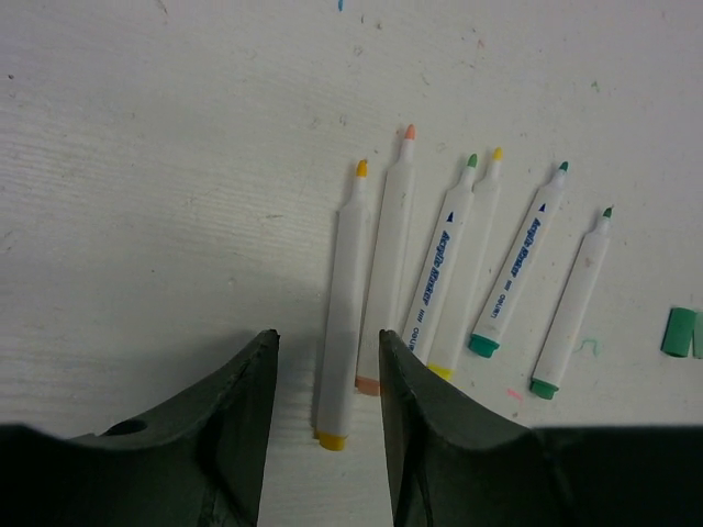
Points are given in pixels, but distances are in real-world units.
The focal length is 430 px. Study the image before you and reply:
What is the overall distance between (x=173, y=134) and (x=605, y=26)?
25.0 cm

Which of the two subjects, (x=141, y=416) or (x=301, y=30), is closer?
(x=141, y=416)

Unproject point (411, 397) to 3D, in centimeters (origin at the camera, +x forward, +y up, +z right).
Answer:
(8.7, -2.7, 1.1)

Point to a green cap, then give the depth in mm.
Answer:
(681, 331), 266 mm

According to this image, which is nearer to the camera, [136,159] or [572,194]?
[136,159]

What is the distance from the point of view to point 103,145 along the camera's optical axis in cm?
13.6

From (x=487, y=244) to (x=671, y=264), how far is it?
0.16 m

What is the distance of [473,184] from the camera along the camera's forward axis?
0.20m

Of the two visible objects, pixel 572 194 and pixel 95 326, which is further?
pixel 572 194

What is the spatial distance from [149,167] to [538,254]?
0.18m

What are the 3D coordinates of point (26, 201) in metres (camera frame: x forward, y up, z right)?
(0.127, 0.020, -0.100)

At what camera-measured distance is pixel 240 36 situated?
0.15 m

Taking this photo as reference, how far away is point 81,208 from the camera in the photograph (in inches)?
5.26

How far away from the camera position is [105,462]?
4.2 centimetres

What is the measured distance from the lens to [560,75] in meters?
0.23

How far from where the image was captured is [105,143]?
0.14 metres

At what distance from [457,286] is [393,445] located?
0.326ft

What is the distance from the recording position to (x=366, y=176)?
17.8 centimetres
